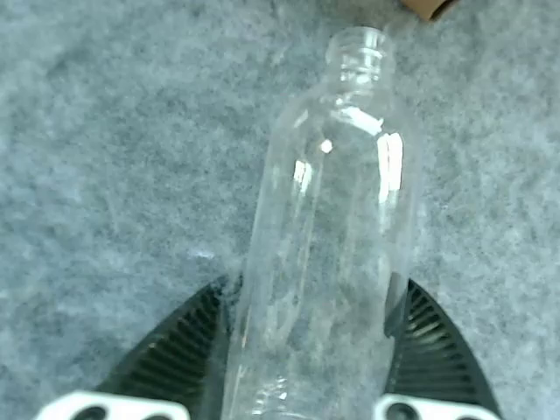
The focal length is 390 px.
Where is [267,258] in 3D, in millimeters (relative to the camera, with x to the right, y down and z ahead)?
(-8, 16, 129)

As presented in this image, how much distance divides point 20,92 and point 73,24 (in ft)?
0.082

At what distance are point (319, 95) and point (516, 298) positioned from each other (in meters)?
0.098

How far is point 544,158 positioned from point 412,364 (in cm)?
9.7

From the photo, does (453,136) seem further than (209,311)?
Yes

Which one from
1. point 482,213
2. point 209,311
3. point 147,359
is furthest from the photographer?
point 482,213

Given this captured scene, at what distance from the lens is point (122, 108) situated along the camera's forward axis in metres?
0.117

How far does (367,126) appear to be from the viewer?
13.4 centimetres

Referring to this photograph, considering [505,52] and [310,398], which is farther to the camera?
[505,52]

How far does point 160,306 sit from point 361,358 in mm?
65

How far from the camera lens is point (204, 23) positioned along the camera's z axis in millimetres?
123

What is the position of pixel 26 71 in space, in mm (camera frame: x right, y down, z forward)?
(-75, -39, 112)

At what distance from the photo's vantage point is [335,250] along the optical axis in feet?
0.434

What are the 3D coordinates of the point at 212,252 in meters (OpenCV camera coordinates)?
(-0.024, 0.013, 0.120)

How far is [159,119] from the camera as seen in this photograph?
0.391 ft

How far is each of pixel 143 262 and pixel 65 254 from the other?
0.021 m

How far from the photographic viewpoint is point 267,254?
12.9 cm

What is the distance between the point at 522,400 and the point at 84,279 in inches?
5.85

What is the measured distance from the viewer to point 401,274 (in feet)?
0.437

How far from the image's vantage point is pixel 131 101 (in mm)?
118

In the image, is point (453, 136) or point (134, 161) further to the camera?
point (453, 136)

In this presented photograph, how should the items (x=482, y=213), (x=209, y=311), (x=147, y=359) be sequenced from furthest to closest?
1. (x=482, y=213)
2. (x=209, y=311)
3. (x=147, y=359)

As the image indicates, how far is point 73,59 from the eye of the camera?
115mm
